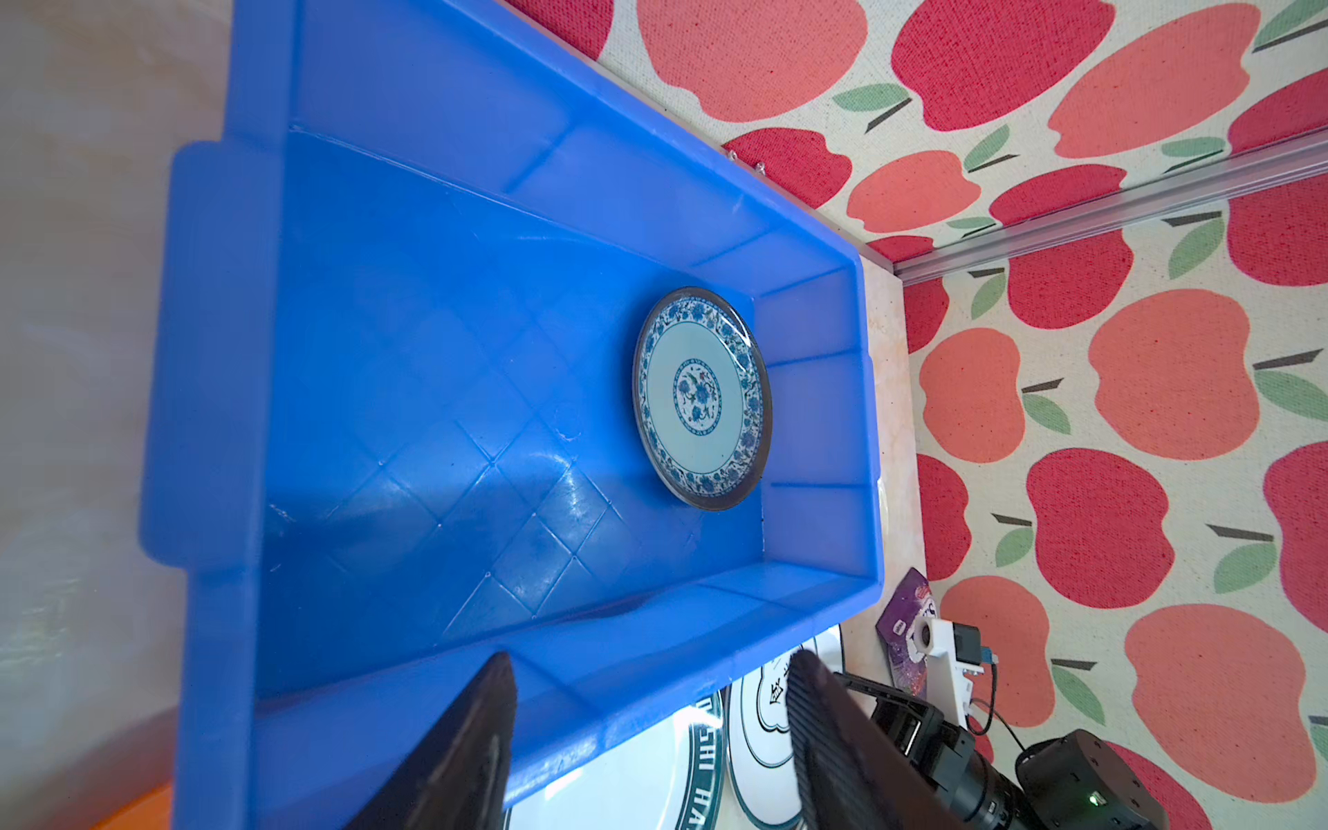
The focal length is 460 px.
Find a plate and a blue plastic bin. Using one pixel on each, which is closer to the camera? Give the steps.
Plate: pixel (698, 378), depth: about 34.2 cm
Blue plastic bin: pixel (440, 217), depth: about 22.7 cm
Comparison: 22.7 < 34.2
Closer: blue plastic bin
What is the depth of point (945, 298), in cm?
72.7
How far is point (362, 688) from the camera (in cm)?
18.0
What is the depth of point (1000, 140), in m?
0.477
